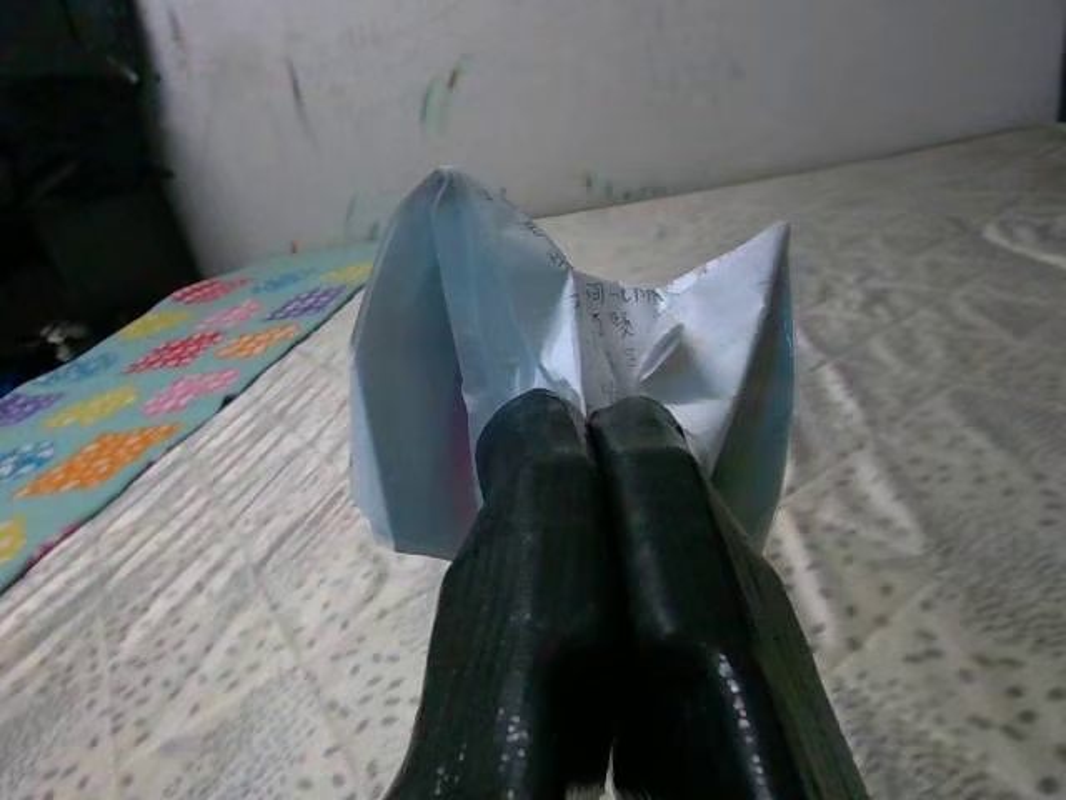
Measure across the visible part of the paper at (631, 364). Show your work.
Actual span ≈ 8.1 cm
Endpoints: (350, 364), (793, 364)
Span in pixels = 793 - 350 = 443 px
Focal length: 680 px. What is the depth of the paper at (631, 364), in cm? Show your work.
Distance = focal length × actual span / span in pixels = 680 × 8.1 / 443 = 12.4 cm
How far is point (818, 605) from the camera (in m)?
0.35
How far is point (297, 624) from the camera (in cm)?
43.2
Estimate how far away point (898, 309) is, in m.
0.67
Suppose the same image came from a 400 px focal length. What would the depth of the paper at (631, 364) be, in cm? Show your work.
Distance = focal length × actual span / span in pixels = 400 × 8.1 / 443 = 7.3 cm
